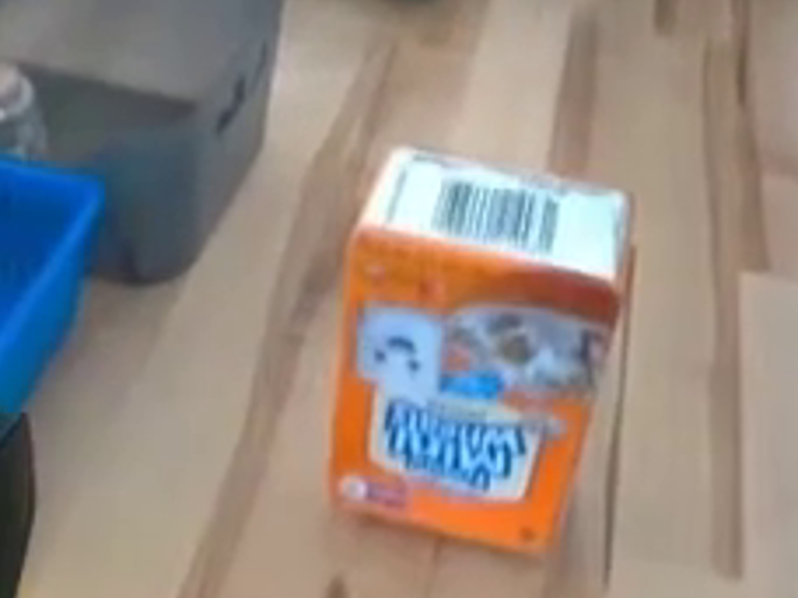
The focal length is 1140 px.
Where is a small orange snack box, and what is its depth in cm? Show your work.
Position in the image: (488, 257)
Endpoints: (343, 321), (595, 377)
Apparent span = sqrt((595 - 343)^2 + (377 - 321)^2) = 258 px
Actual span ≈ 7.0 cm
Distance from the camera = focal length * actual span / apparent span = 1140 * 7.0 / 258 = 30.9 cm
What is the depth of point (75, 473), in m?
0.386
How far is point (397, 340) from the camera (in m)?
0.314
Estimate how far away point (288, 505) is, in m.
0.381
